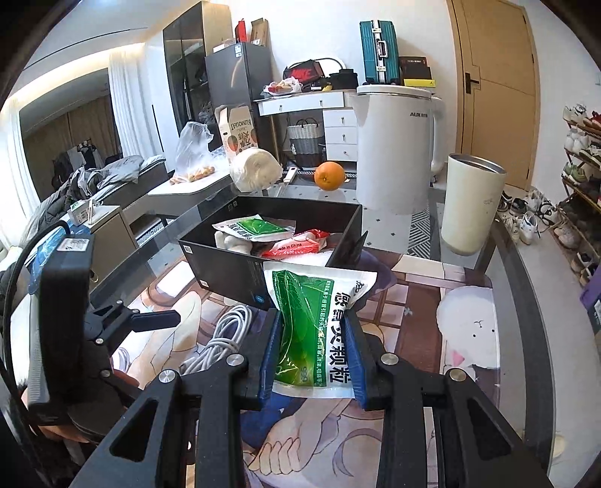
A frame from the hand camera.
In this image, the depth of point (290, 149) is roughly 2252 millimetres.
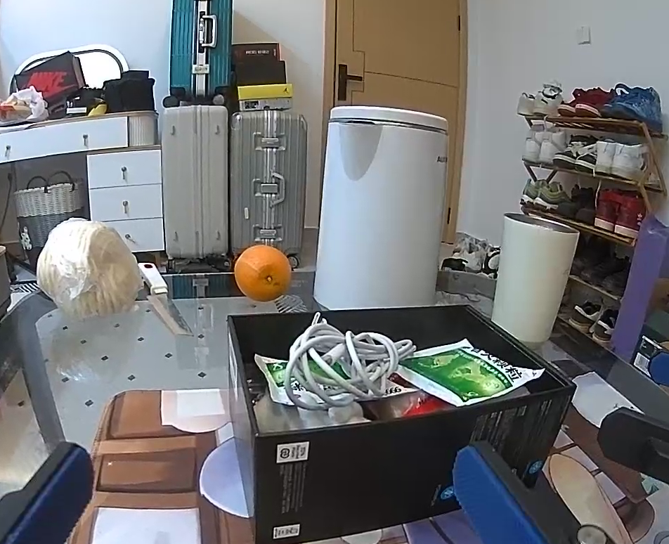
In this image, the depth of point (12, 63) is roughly 1684 millimetres.
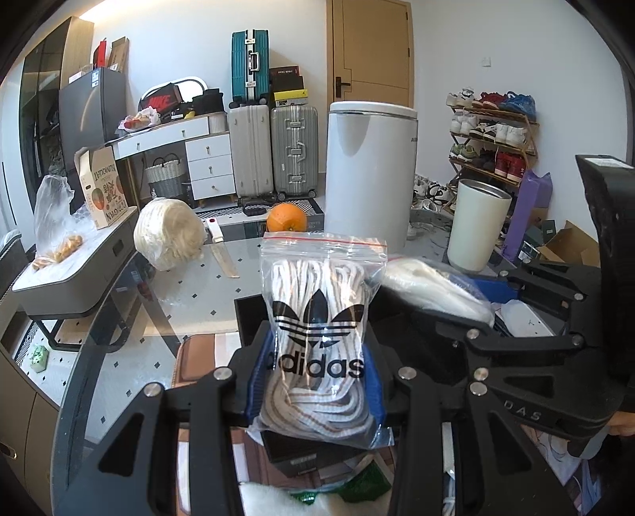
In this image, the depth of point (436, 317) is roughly 131 millimetres.
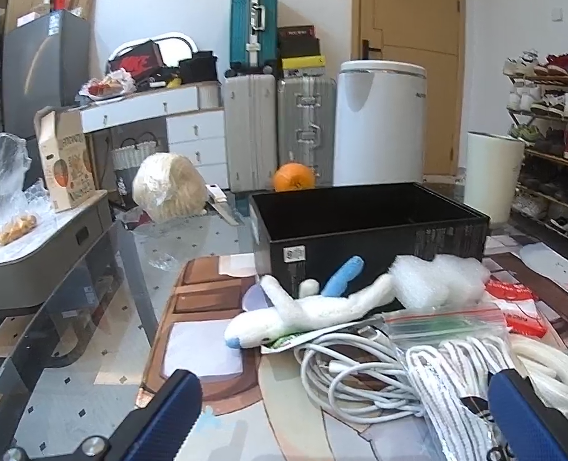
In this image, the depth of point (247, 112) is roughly 1888 millimetres.
